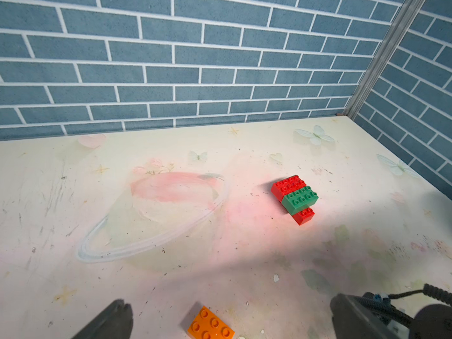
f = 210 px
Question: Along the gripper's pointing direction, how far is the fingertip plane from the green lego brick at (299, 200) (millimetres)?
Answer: That'd be 268 mm.

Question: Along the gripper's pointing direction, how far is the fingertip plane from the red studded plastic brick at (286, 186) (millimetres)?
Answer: That'd be 296 mm.

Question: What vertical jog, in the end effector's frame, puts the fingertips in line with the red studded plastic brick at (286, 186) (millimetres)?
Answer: The gripper should go 108 mm down.

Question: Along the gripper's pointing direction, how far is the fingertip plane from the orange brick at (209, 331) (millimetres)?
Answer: That'd be 87 mm.

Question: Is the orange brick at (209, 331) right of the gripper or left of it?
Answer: Left.

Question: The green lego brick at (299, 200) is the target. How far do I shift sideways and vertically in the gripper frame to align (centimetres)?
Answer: You'd move 12.2 cm to the right and 11.9 cm down.

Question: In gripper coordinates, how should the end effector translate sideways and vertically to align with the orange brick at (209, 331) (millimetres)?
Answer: In the gripper's own frame, pointing the fingers straight at the orange brick at (209, 331) calls for a shift of 25 mm to the left and 174 mm down.

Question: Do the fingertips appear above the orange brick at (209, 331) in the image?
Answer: Yes.

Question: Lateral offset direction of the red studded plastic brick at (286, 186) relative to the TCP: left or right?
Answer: The answer is right.

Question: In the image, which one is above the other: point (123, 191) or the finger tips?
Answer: In the image, point (123, 191) is above the finger tips.

